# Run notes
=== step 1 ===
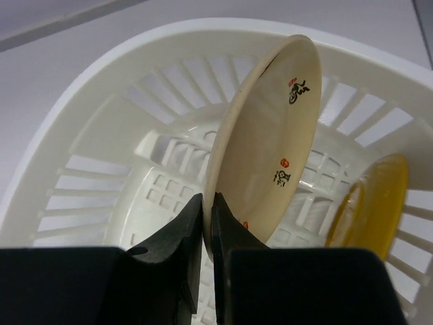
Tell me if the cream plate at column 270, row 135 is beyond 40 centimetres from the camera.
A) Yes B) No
B) No

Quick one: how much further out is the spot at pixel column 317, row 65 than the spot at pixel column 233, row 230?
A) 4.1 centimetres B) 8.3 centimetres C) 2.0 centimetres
B) 8.3 centimetres

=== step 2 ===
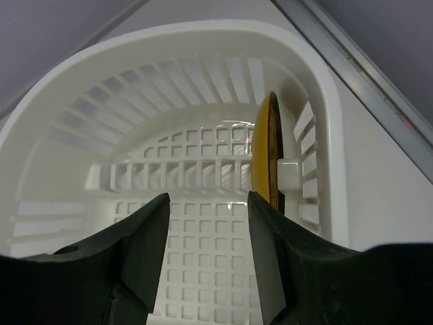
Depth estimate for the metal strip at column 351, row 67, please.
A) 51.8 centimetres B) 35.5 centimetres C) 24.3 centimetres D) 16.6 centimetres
B) 35.5 centimetres

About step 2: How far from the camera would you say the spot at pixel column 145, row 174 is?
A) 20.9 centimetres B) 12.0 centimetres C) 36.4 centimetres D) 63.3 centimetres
C) 36.4 centimetres

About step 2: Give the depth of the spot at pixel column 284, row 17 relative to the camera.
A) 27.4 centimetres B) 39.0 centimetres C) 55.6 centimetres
B) 39.0 centimetres

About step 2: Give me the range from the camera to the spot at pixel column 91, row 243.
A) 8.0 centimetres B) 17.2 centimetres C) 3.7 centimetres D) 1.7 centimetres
A) 8.0 centimetres

